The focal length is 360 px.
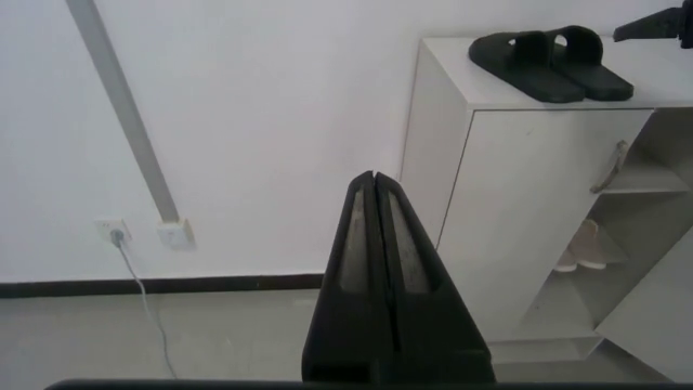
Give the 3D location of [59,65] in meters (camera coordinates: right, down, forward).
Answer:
(-0.477, -0.225, 0.592)

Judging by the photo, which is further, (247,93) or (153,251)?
(153,251)

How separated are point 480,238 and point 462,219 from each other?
0.06 m

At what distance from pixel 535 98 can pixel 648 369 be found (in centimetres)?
96.5

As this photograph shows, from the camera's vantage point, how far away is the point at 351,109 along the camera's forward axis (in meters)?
0.68

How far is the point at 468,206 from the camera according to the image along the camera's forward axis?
0.50 m

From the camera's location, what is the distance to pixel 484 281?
2.092ft

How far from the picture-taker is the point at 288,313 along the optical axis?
974 millimetres

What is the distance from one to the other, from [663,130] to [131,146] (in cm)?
100.5

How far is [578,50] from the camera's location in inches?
18.60

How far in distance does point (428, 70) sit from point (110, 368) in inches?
39.00

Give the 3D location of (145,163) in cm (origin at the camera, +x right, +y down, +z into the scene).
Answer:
(-39.6, -7.2, 71.0)

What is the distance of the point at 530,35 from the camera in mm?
459

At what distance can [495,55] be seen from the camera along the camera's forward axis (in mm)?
467

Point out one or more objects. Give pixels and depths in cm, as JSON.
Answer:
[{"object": "cabinet", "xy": [520, 163], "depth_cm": 45.7}]

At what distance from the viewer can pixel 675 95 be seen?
42.1 cm

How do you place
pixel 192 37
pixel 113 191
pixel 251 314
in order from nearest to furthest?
pixel 192 37
pixel 113 191
pixel 251 314

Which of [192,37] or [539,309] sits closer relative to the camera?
[192,37]
